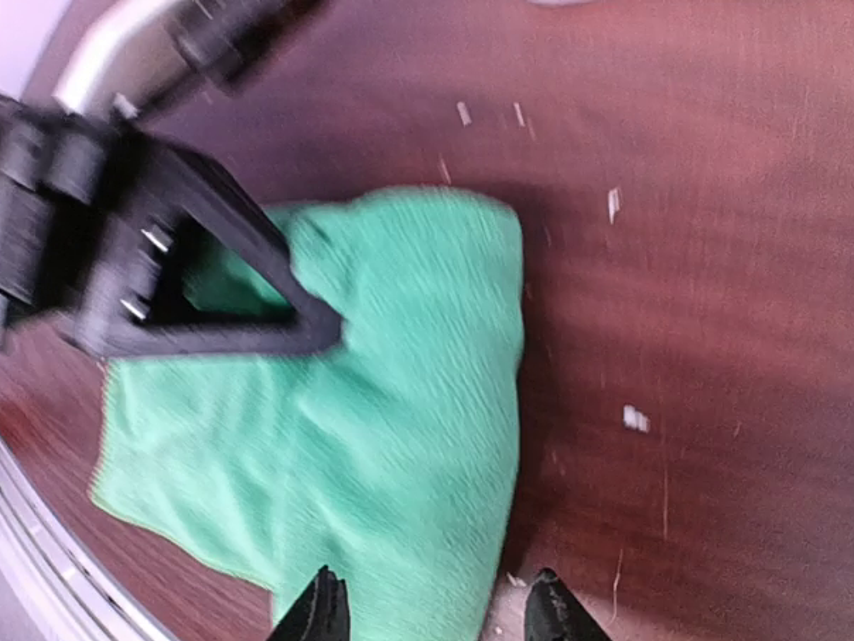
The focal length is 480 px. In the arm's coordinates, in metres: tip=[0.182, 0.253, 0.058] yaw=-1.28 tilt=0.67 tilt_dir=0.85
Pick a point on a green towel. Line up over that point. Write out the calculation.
Green towel: pixel (361, 459)
Going straight down, the gripper lands at: (480, 552)
Gap right in the picture ~ -0.029 m
Gap up in the picture ~ 0.028 m
Picture right, in the arm's axes = (cos(yaw), sin(yaw)) = (cos(-1.28), sin(-1.28)) = (0.287, -0.958)
Picture up, in the arm's axes = (-sin(yaw), cos(yaw)) = (0.958, 0.287)
Move = gap right * picture right + gap up * picture up = -0.029 * (0.287, -0.958) + 0.028 * (0.958, 0.287) = (0.019, 0.036) m
Goal = tip + move = (0.182, 0.253) + (0.019, 0.036) = (0.201, 0.289) m
Length of the move = sqrt(0.019**2 + 0.036**2) = 0.041 m
Lined up before moving (within 0.02 m)? 0.041 >= 0.02, so no
